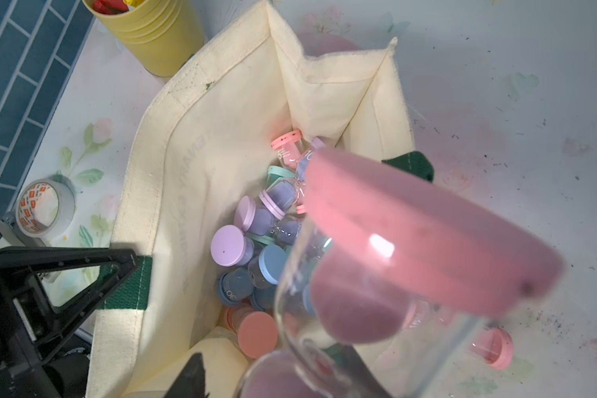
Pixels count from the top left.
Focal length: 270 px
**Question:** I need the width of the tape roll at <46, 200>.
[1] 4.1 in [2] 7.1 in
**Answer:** [1]

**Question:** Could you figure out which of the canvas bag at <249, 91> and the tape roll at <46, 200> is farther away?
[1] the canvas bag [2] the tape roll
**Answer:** [2]

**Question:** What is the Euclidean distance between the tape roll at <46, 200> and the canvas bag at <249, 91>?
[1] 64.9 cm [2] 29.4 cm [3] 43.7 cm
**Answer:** [3]

